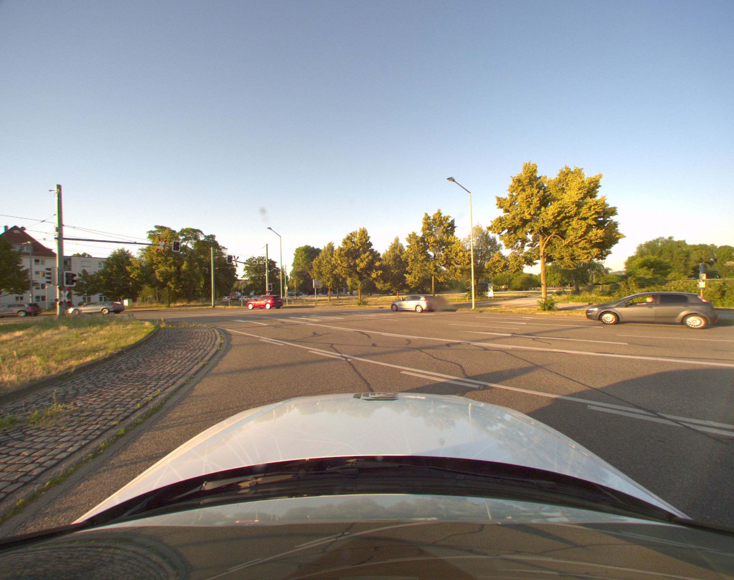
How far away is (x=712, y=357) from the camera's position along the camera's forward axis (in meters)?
6.10

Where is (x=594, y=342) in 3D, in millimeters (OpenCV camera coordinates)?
(6521, 1569, 8055)

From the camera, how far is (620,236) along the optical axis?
17.3 meters

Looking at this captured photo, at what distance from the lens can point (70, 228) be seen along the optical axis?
712 inches

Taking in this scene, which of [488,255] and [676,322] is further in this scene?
[488,255]

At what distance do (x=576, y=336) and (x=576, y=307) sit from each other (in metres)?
14.5

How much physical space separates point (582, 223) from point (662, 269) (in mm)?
66240

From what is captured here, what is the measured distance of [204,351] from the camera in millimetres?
7098

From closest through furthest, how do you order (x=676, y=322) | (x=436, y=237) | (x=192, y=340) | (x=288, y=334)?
(x=192, y=340)
(x=288, y=334)
(x=676, y=322)
(x=436, y=237)

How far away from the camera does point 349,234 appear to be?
113 feet

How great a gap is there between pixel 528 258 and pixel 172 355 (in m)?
21.3

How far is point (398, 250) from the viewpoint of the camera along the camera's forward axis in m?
39.8

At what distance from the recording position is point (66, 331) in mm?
10905

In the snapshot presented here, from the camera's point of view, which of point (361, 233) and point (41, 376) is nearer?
point (41, 376)

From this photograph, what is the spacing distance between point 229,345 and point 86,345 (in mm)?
3546

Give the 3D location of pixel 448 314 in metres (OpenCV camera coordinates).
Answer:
(5.17, 1.76, 18.50)

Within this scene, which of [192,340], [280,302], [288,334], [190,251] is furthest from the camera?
[190,251]

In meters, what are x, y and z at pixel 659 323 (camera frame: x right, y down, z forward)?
(13.00, 1.58, 12.43)

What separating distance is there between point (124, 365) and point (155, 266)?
41991mm

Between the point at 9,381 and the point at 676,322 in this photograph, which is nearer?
the point at 9,381

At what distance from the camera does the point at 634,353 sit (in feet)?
21.7

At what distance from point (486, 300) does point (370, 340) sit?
1043 inches

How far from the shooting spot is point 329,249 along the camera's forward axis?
1786 inches
